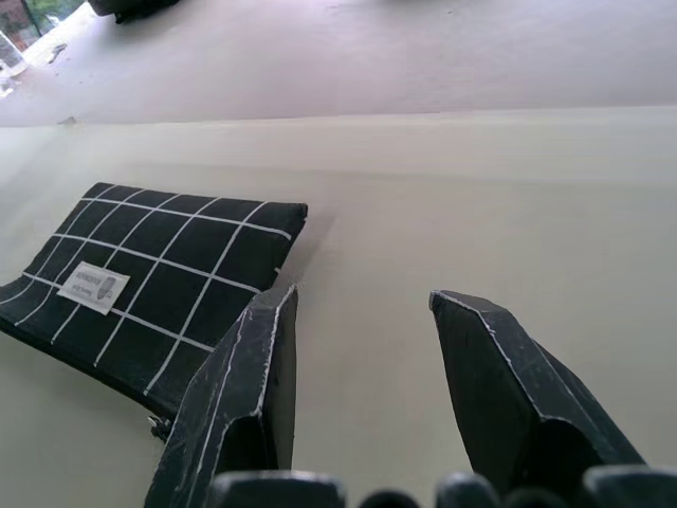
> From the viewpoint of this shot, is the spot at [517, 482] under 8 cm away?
Yes
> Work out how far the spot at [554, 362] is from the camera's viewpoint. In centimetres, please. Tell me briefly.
Approximately 6.5 cm.
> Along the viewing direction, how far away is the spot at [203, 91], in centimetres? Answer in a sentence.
I'd say 39.0 cm.
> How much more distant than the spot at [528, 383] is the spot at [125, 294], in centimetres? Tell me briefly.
Something like 16.4 cm.
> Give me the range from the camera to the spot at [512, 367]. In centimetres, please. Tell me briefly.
Looks like 6.4 cm.
